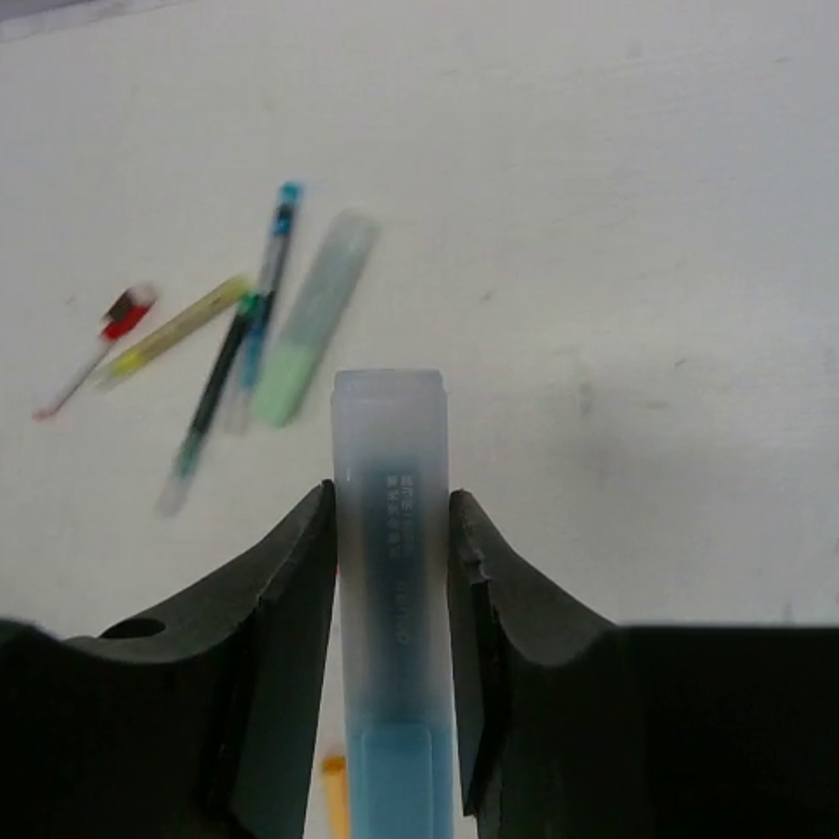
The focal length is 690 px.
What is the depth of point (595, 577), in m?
0.324
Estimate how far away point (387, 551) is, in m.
0.138
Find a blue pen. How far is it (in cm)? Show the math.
Pixel: (273, 266)
Edge pixels: (232, 430), (293, 182)
Size in the image = √((293 − 232)² + (430 − 182)²) = 255 px
Actual size ≈ 13.8 cm
Depth = focal length × actual size / size in the image = 690 × 13.8 / 255 = 37.3 cm
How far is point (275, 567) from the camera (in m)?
0.099
